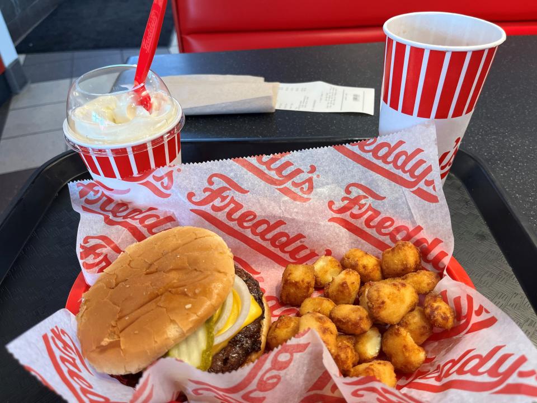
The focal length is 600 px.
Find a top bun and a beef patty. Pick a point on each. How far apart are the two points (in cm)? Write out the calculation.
Top bun: at (154, 298), depth ~ 38.0 cm
Beef patty: at (234, 344), depth ~ 38.6 cm
Offset in the image plane ~ 5.9 cm
Depth offset = 38.6 - 38.0 = 0.6 cm
Straight-line distance = sqrt(offset in the image plane**2 + depth offset**2) = sqrt(5.9**2 + 0.6**2) = 5.9 cm
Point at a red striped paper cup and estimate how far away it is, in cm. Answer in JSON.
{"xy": [436, 73], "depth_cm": 38.6}
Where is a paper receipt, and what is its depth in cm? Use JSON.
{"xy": [325, 98], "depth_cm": 61.2}
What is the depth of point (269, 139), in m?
0.530
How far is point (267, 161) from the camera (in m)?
0.435
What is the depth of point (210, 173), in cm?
43.2
